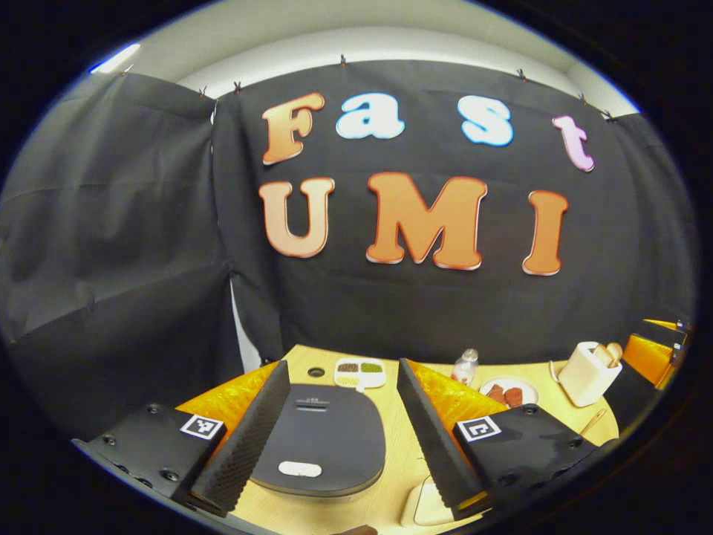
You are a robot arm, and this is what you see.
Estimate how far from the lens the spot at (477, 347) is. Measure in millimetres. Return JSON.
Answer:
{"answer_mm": 733}
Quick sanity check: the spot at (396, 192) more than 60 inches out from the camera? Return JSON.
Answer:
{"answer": false}
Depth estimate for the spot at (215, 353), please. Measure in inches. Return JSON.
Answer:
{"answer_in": 38.5}
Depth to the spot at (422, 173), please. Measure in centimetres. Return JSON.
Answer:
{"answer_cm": 67.3}
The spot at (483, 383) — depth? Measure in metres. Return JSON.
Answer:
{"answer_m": 0.589}
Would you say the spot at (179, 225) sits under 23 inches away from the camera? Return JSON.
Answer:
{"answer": false}
